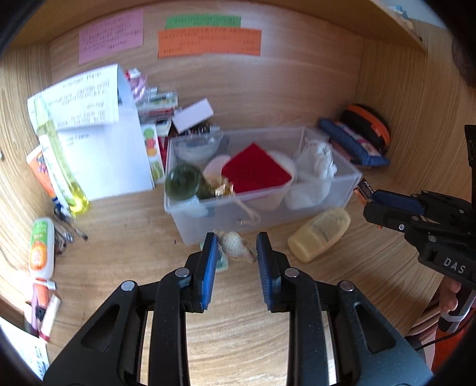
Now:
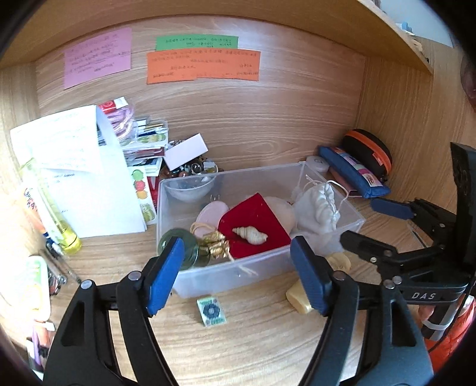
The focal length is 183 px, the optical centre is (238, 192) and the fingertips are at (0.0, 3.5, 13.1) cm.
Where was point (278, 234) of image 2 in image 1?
[278, 175]
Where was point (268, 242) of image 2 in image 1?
[268, 180]
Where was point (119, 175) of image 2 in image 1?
[132, 133]
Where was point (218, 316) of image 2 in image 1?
[220, 261]
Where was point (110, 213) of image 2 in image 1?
[120, 172]
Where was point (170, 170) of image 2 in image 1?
[179, 133]
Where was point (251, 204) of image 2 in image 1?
[251, 150]
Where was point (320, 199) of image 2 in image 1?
[318, 153]
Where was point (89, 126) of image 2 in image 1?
[110, 83]
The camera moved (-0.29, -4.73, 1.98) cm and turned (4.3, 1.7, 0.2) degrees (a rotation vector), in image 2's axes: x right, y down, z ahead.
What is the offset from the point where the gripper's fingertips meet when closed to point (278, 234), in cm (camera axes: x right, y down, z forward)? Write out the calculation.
Same point in image 1: (278, 175)
Lens distortion: small
With the camera's turn undone = (278, 175) rotated by (-4.3, -1.7, -0.2) degrees = (272, 189)
Parallax in y = 189 - 234 = -45 px
Pixels from centre = 189 - 192 = -3 px
Depth = (focal length × move down - pixels from centre × move ahead) / parallax = (183 × (-4.73) - (-3) × 1.98) / (-45) = (-865.59 - (-5.94)) / (-45) = -859.65 / (-45) = 19.1 cm
Right of the camera ≈ 4.4 cm
Down from the camera ≈ 4.5 cm
From the fingertips = (right, down, depth) - fingertips = (4.4, 4.5, 19.1) - (0.0, 3.5, 13.1) = (4.4, 1.0, 6.0) cm
Between the fingers? no
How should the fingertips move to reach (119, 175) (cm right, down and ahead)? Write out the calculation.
Same point in image 1: (132, 133)
Lens distortion: too large to triangulate
Estimated depth ≈ 20.8 cm
Right of the camera ≈ -15.9 cm
Down from the camera ≈ -2.3 cm
From the fingertips = (right, down, depth) - fingertips = (-15.9, -2.3, 20.8) - (0.0, 3.5, 13.1) = (-15.9, -5.8, 7.7) cm
Between the fingers? no
